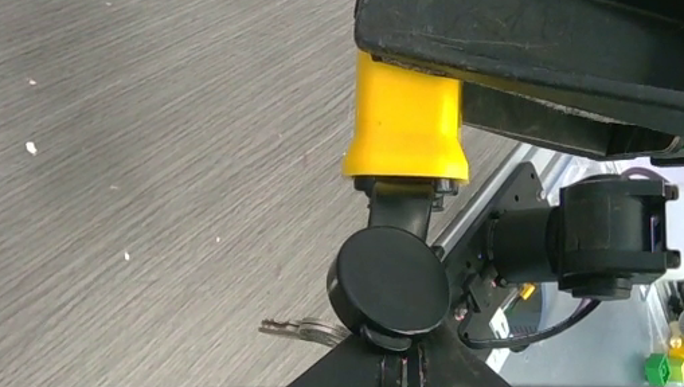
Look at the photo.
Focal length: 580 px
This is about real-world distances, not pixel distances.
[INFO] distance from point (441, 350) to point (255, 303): 24.9 cm.
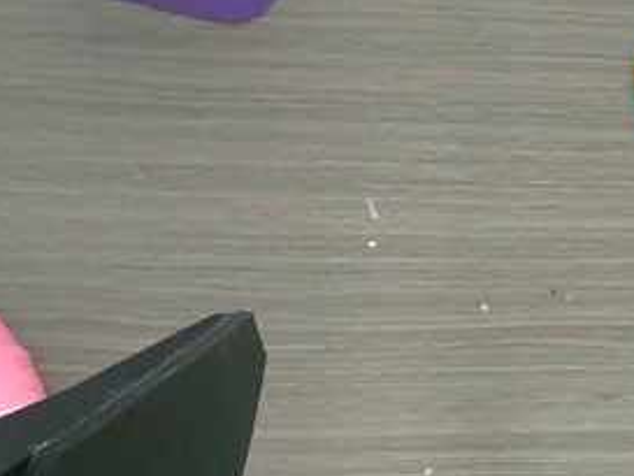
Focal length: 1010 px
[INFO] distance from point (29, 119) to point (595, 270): 25.7 cm.
